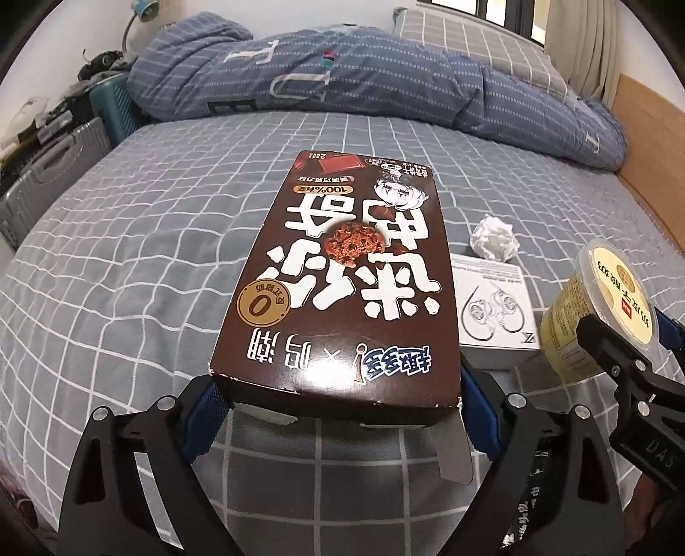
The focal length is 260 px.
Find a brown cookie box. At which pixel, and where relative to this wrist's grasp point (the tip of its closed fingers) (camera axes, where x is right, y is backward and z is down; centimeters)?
(343,274), offset (0.1, 2.6, -3.7)

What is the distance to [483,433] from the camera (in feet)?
0.212

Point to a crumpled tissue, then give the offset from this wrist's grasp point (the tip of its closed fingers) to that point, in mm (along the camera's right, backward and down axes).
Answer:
(492,238), offset (136, -74, -73)

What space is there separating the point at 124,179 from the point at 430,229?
53.0cm

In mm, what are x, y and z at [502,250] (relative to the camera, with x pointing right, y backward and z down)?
(151, -211, -28)

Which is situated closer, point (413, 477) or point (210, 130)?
point (413, 477)

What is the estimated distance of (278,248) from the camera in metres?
0.110

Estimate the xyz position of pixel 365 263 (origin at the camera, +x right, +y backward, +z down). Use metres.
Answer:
(0.011, -0.108, -0.007)

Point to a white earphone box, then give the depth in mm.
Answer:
[497,308], 146 mm

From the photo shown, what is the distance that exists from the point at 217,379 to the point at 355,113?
2.194ft

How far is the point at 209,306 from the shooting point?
0.580 feet

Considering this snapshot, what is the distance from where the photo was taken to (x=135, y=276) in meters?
0.192

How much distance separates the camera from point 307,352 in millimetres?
85

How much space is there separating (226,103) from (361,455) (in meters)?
0.797

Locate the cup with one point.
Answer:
(600,300)

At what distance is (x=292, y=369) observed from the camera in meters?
0.081

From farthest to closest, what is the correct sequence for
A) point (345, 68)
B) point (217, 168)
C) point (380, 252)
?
point (345, 68) → point (217, 168) → point (380, 252)

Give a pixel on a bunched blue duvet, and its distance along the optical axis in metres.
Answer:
[343,86], 0.501 metres

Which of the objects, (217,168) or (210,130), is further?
(210,130)

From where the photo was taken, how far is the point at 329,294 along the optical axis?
9.9 centimetres

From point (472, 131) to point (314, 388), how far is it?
73.2 cm

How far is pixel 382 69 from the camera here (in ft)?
1.504
